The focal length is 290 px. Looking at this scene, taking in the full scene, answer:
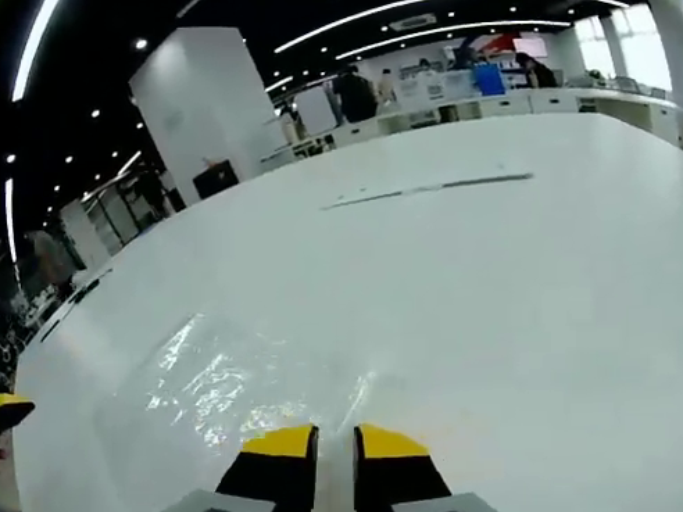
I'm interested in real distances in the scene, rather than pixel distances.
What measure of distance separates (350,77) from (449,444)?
97.49 inches

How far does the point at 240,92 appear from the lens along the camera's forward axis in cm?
243.2

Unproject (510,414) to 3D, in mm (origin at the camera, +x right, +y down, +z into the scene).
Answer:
(76, 68, 101)

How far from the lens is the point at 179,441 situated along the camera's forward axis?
0.14 meters

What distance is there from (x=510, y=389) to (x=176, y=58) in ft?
10.19

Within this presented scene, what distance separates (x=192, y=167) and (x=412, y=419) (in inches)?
117.98

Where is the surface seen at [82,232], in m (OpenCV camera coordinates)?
(-4.933, -0.604, 4.008)

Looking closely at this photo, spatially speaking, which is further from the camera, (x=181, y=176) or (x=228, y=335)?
(x=181, y=176)

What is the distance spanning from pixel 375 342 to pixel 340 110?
236.5cm

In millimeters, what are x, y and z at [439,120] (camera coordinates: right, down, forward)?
(1409, -1989, 3771)

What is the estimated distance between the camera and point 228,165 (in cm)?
236.9

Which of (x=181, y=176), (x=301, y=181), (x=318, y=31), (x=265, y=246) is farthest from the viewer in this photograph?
(x=318, y=31)

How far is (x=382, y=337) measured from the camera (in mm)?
173

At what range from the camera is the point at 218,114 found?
2.23 m

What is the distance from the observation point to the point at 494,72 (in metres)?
1.61

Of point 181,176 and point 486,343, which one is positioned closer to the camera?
point 486,343

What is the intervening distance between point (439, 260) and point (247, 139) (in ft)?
8.79

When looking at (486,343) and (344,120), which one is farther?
(344,120)

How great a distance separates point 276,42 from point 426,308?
4.99 meters

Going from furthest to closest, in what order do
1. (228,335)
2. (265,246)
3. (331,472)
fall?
(265,246)
(228,335)
(331,472)

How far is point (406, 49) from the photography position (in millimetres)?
4732

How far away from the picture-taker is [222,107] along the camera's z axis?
7.418ft

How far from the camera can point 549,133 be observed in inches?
18.43
